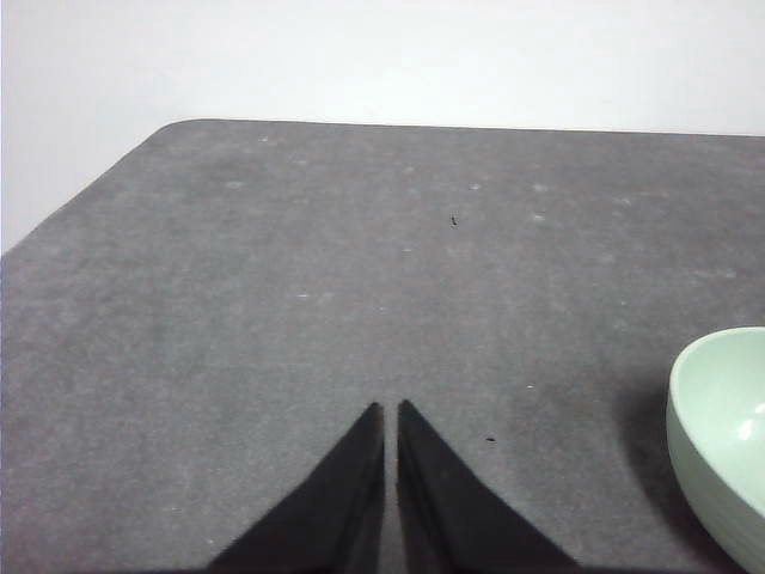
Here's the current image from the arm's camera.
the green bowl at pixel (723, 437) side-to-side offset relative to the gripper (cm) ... right: 15.7
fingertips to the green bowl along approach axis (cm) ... 11.4
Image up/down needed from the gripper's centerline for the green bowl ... down
